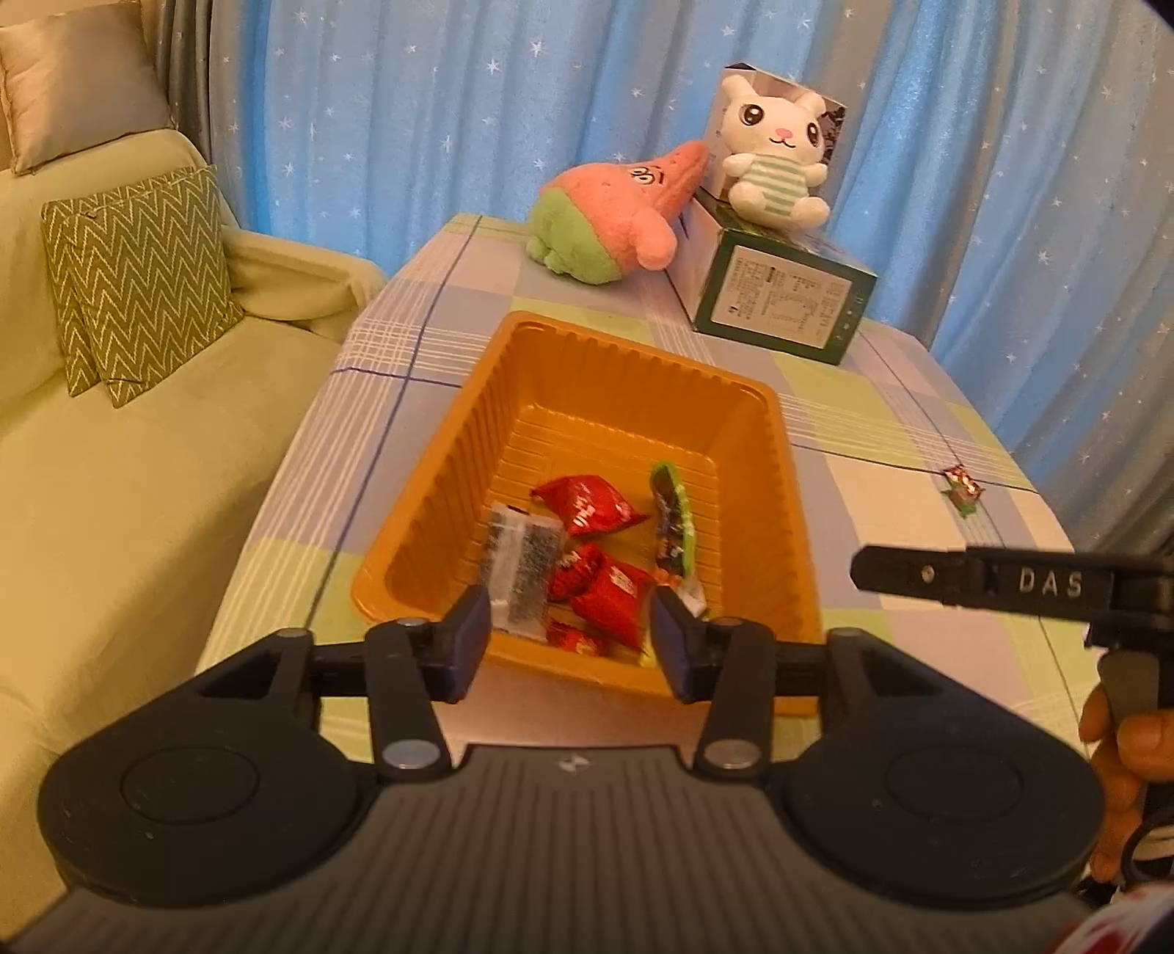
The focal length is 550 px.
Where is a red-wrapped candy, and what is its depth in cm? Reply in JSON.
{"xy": [580, 564], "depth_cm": 28.3}
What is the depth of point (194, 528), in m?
0.649
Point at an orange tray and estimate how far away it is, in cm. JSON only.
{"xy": [556, 398], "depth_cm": 41.8}
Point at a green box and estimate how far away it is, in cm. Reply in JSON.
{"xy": [748, 282], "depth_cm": 54.7}
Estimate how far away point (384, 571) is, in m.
0.216
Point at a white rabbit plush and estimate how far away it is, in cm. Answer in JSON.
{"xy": [772, 137], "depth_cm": 48.3}
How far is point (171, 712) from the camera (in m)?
0.057
